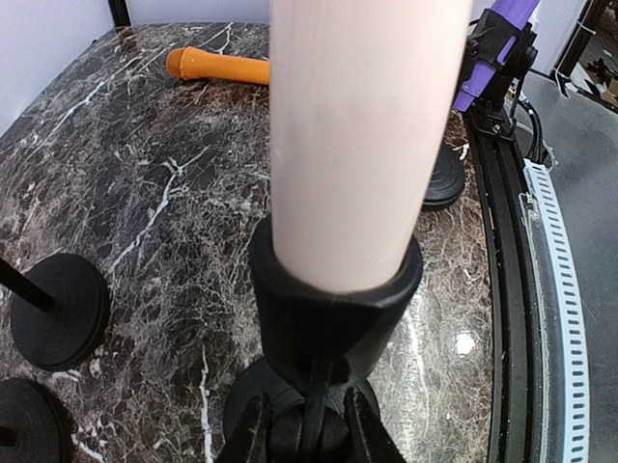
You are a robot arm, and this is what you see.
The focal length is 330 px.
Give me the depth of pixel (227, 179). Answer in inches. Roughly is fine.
About 13 in from the camera.
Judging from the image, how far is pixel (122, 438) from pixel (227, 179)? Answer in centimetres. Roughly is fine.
They're about 26 cm apart.
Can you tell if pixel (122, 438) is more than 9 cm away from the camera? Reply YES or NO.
YES
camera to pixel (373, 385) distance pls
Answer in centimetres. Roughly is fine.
Its depth is about 23 cm.
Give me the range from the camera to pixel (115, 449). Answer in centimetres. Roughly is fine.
19 cm or so.
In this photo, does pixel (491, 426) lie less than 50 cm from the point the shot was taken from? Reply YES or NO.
YES
